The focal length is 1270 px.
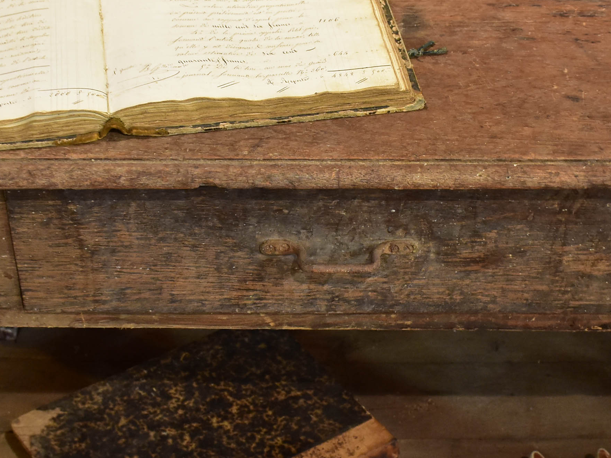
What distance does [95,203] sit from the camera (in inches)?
38.8

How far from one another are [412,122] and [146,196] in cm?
21

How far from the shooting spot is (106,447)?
55.7 inches

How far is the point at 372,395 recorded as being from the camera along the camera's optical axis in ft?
5.25

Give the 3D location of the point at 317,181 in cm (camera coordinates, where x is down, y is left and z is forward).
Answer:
(-3, -1, 92)

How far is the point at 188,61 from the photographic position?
0.99 metres

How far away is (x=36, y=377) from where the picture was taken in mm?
1611

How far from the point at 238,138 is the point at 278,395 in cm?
59

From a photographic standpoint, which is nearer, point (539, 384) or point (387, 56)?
point (387, 56)

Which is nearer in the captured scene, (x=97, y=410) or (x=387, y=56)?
(x=387, y=56)

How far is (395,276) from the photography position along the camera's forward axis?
1.02m

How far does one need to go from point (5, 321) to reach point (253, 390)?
0.48 m

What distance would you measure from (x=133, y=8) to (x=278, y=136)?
20cm

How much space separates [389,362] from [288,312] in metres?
0.61

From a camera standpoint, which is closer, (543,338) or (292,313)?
(292,313)

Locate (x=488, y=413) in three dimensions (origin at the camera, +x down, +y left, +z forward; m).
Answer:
(0.23, -0.23, 1.57)

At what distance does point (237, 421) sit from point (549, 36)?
2.01 feet

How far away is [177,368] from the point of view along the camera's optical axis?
152cm

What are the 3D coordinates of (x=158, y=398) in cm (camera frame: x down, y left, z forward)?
(20, 17, 148)

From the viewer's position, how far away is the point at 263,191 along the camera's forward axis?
38.4 inches

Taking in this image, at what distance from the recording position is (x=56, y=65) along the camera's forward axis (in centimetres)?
98
